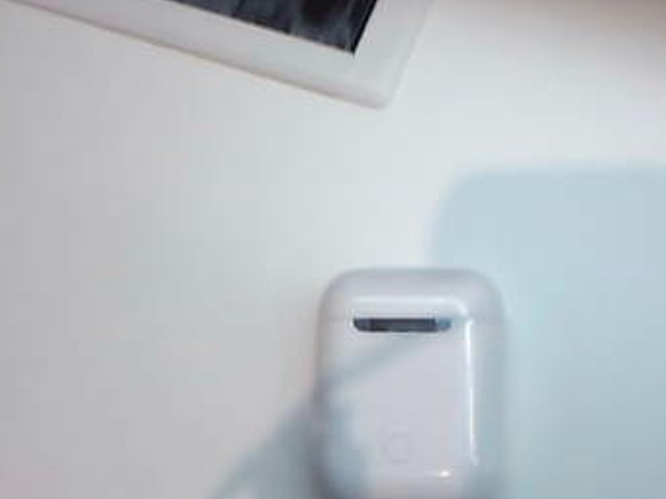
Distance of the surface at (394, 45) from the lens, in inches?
9.7 inches
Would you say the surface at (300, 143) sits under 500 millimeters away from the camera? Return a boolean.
true
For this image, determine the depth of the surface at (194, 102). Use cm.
25.5 centimeters
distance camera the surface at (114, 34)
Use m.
0.268 meters
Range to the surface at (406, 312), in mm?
201 millimeters
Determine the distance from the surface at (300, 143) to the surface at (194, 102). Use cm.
3.3 centimeters
